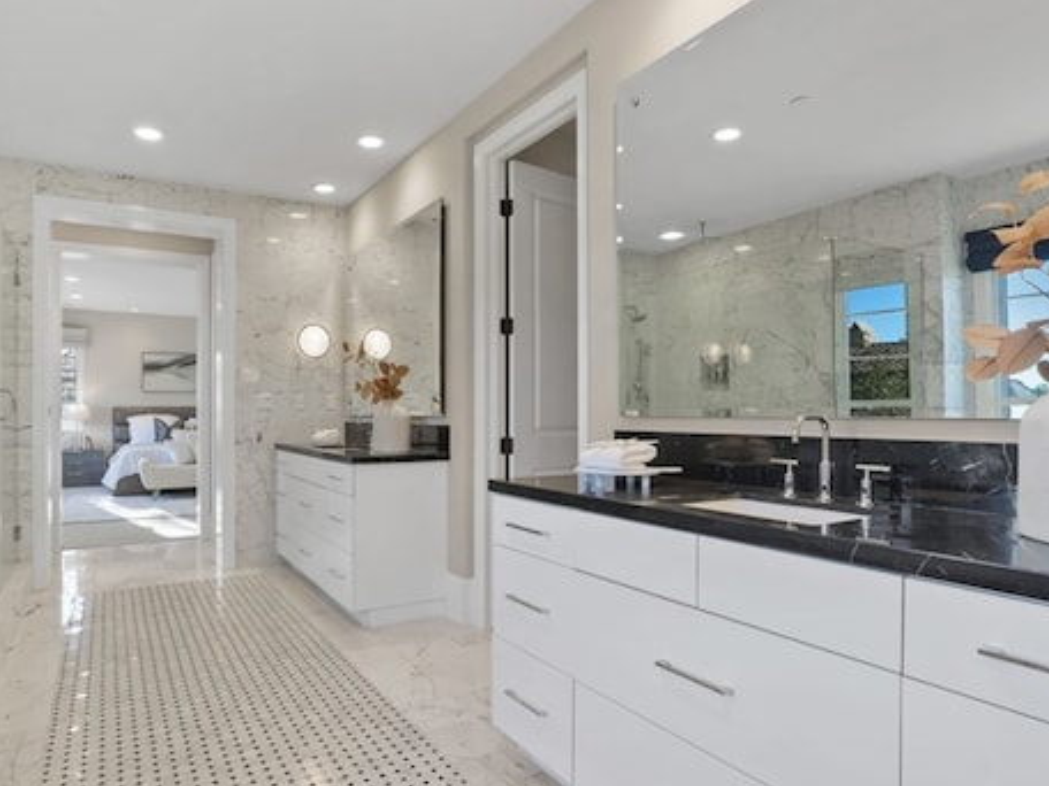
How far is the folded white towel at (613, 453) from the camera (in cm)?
190.0
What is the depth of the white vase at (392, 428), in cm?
369.1
